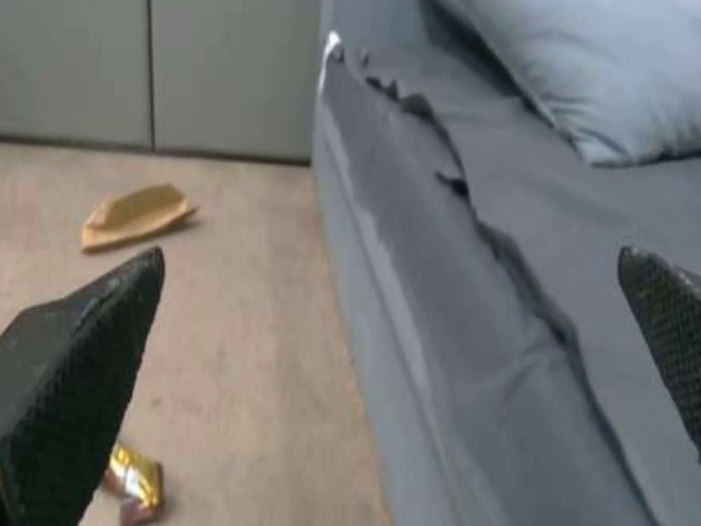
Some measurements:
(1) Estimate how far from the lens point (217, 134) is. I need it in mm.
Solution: 1310 mm
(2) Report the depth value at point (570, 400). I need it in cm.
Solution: 24.9 cm
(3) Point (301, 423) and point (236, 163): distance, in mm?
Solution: 766 mm
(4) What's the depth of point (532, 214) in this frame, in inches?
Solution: 15.1 in
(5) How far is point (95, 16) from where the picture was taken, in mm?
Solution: 1163 mm
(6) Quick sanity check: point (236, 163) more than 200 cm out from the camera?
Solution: No
